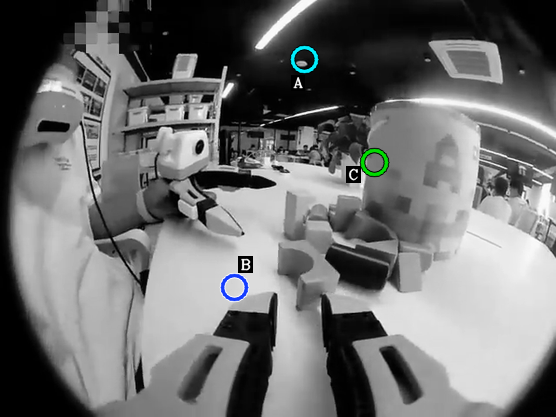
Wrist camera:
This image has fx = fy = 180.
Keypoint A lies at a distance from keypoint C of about 3.46 m.
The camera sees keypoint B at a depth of 0.14 m.
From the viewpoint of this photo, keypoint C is 0.24 m away.
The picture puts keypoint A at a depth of 2.42 m.
